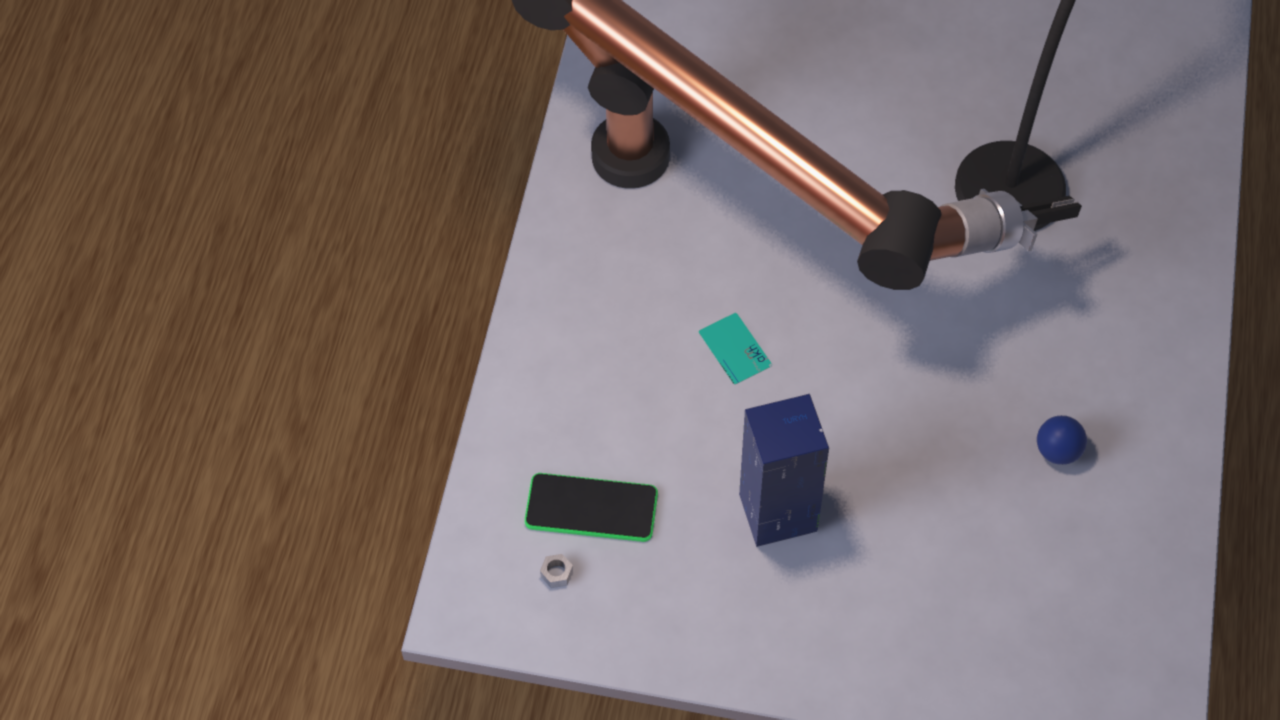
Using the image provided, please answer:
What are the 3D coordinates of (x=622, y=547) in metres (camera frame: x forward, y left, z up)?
(2.387, 0.020, -0.212)

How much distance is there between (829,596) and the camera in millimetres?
2354

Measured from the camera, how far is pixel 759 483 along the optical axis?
7.423 ft

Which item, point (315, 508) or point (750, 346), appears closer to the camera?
point (750, 346)

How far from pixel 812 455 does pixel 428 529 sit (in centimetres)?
126.0

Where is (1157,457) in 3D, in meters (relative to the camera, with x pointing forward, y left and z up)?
(2.438, -0.598, -0.113)

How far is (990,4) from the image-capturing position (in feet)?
9.12

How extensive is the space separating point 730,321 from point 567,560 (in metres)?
0.37

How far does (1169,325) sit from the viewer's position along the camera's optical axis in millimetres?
2527

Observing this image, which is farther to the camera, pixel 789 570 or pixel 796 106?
pixel 796 106

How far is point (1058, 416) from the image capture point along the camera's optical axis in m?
2.41

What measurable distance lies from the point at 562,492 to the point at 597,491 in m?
0.04

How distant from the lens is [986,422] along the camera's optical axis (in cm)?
246.3

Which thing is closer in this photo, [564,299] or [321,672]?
[564,299]

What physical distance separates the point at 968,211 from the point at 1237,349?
1.35 m

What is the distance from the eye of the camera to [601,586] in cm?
236.3

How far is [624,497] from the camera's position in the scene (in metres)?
2.41
